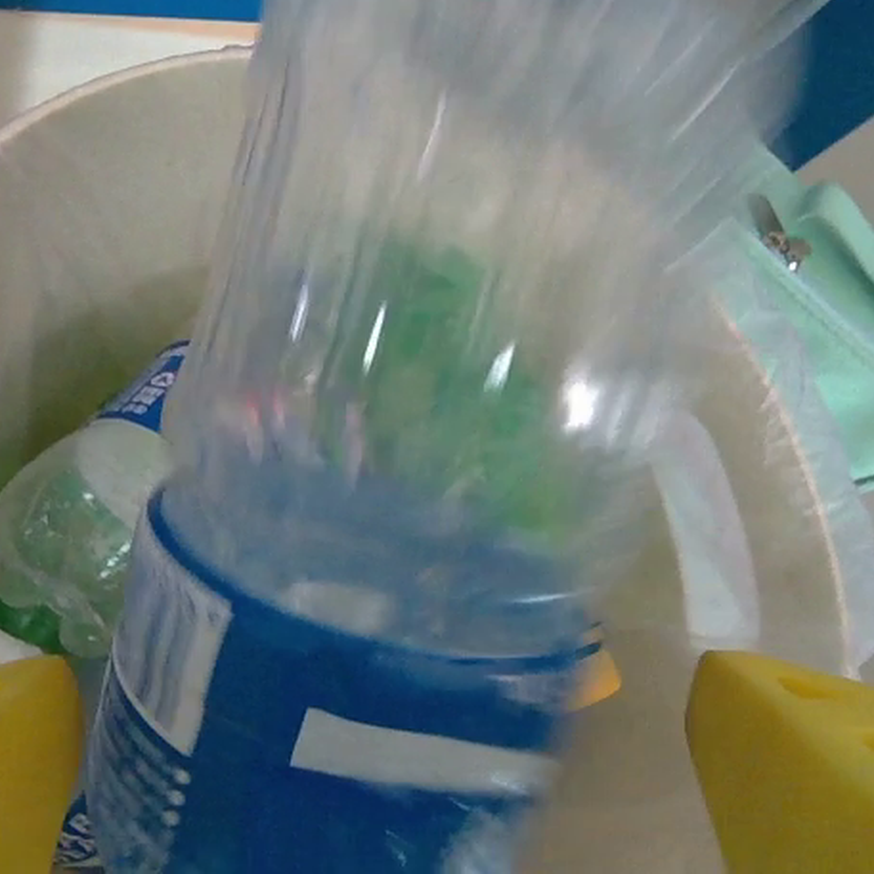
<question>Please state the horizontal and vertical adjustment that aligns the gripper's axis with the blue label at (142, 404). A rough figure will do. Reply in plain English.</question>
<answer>The alignment correction needed for the blue label at (142, 404) in the gripper's own frame is 0.07 m left and 0.03 m down.</answer>
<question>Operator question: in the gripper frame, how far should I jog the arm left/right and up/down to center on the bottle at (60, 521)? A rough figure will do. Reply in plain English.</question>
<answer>The alignment correction needed for the bottle at (60, 521) in the gripper's frame is 0.09 m left and 0.05 m down.</answer>
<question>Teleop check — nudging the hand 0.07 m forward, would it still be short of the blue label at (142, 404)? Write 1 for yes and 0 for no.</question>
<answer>1</answer>
